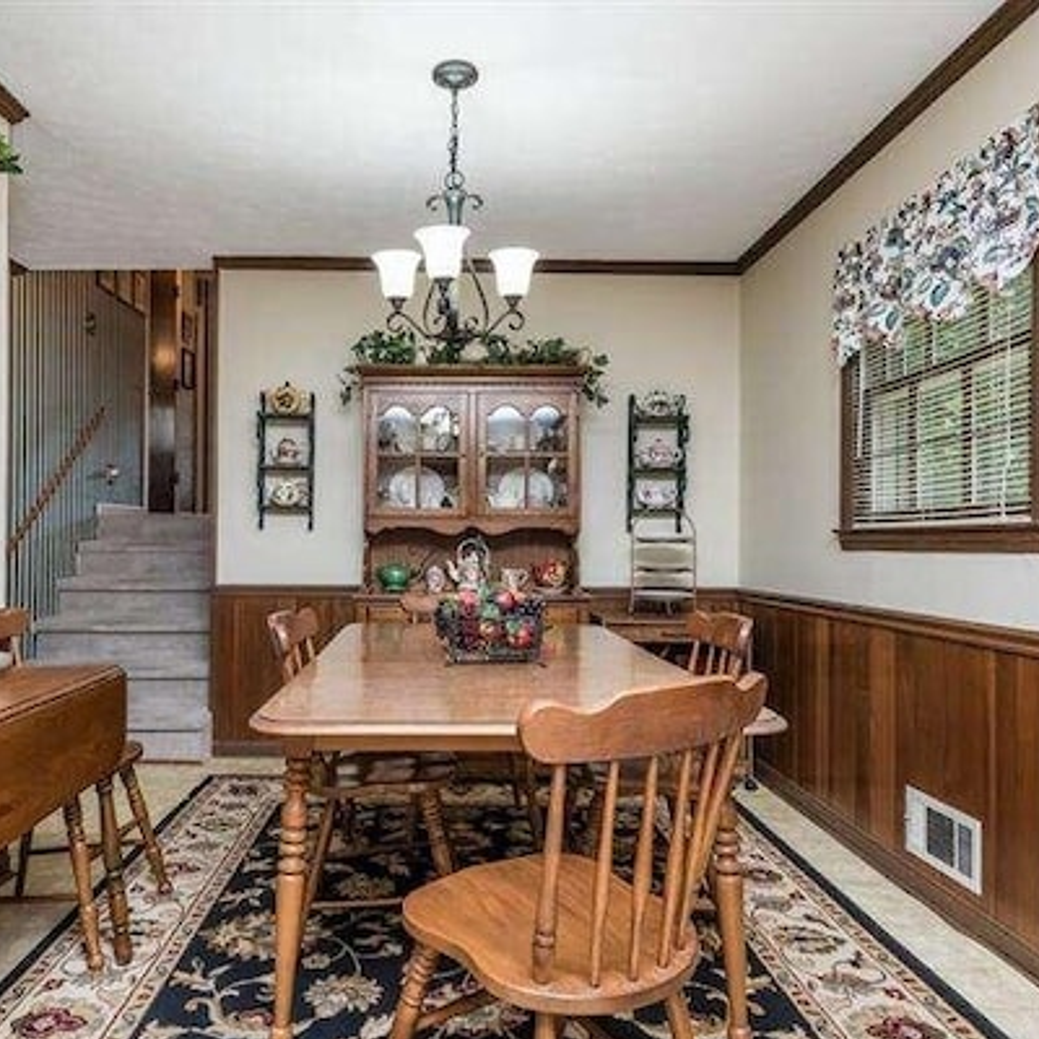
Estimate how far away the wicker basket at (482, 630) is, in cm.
235.7
